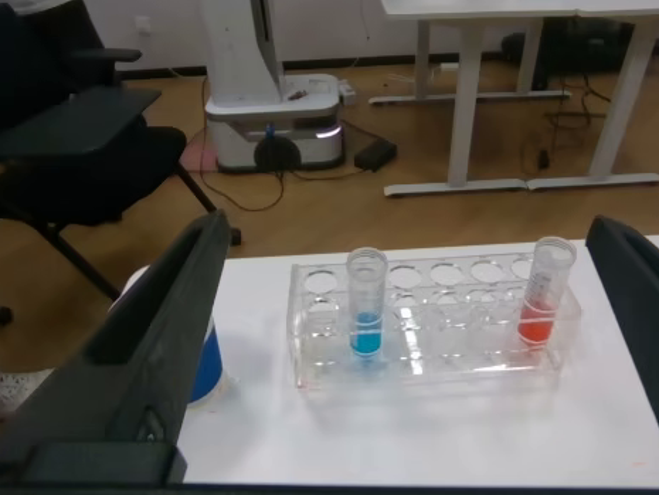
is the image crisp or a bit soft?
a bit soft
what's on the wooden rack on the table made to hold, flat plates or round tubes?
round tubes, but the rack is clear plastic, not wood
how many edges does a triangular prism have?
9
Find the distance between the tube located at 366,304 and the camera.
0.35 m, roughly.
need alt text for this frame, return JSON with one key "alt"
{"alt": "Gripper view of a clear rack on a white table holding tubes of colored liquid, with a chair and desks behind"}
